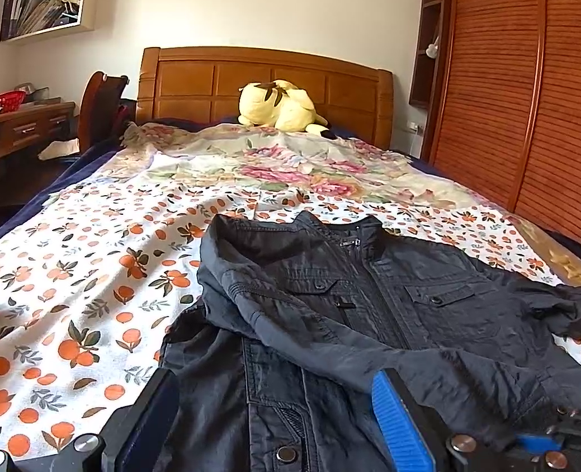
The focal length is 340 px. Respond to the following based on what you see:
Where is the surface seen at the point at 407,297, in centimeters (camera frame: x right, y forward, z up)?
(16.0, 44.9, -8.0)

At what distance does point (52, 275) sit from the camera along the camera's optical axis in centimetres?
39.1

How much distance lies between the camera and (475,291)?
1.526 feet

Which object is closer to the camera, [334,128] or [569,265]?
[569,265]

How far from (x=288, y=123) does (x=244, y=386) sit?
4.801 ft

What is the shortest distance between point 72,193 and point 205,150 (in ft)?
2.240

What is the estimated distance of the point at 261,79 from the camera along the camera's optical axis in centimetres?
170.4

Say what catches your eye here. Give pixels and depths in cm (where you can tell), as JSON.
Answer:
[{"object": "floral sheet", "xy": [77, 305], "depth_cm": 32.0}, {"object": "black jacket", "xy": [340, 339]}, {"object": "wooden headboard", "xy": [261, 74], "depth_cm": 169.9}, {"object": "yellow plush toy", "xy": [278, 107], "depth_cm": 156.9}]

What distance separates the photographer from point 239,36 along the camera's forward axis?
1.670m

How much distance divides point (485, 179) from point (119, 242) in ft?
4.361

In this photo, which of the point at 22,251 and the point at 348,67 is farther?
the point at 348,67

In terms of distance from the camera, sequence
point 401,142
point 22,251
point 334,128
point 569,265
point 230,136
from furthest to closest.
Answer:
point 401,142 > point 334,128 > point 230,136 > point 569,265 > point 22,251

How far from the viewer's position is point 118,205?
2.167 feet

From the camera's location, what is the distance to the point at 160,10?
1521 mm

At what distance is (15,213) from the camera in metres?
0.882

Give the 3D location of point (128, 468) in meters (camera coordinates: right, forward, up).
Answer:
(-0.038, 0.060, -0.052)

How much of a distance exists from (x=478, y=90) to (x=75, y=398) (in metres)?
1.689

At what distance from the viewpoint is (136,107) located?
1610mm
